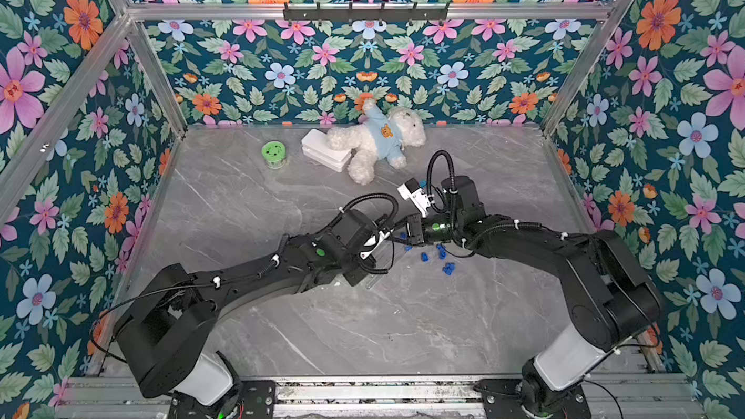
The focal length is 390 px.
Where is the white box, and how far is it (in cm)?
(316, 146), 111.7 cm
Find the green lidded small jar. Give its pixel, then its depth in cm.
(274, 152), 109.8 cm
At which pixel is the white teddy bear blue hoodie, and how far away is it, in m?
(379, 135), 1.093 m
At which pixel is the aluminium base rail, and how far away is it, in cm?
(85, 400), 76.9 cm
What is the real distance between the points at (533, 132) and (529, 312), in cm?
59.2
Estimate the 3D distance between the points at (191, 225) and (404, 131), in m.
0.638
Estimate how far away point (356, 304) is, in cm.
88.2
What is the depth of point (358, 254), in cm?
75.4
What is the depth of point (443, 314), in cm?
86.8
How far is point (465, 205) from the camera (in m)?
0.748
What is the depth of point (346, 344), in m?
0.826
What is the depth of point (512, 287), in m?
0.904
